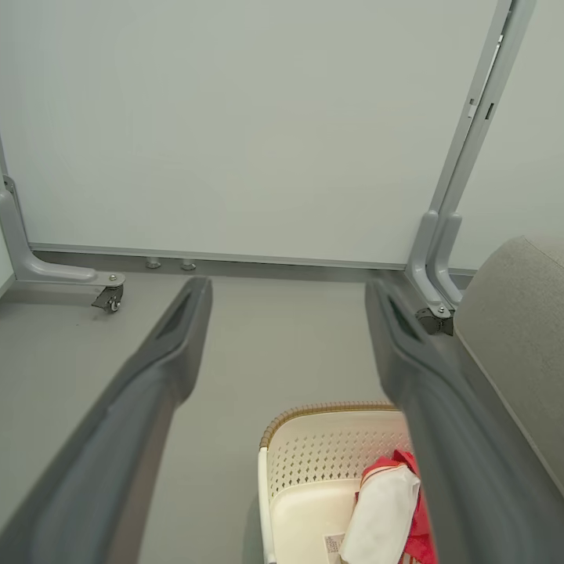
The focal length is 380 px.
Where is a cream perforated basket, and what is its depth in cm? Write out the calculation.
Position in the image: (327, 439)
Opposite edges: (334, 403), (334, 536)
Size in the image = 536 - 403 = 133 px
True size: about 18.3 cm
Distance from the camera = focal length * true size / size in the image = 380 * 18.3 / 133 = 52.3 cm
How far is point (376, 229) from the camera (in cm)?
95.0
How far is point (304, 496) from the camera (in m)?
0.54
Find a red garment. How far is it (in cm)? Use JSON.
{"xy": [399, 459], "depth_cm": 52.3}
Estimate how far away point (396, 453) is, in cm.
53.3
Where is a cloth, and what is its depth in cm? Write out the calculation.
Position in the image: (375, 539)
Opposite edges: (354, 507), (410, 525)
Size in the image = sqrt((410 - 354)^2 + (525 - 507)^2) = 59 px
True size: about 6.7 cm
Distance from the camera = focal length * true size / size in the image = 380 * 6.7 / 59 = 43.2 cm
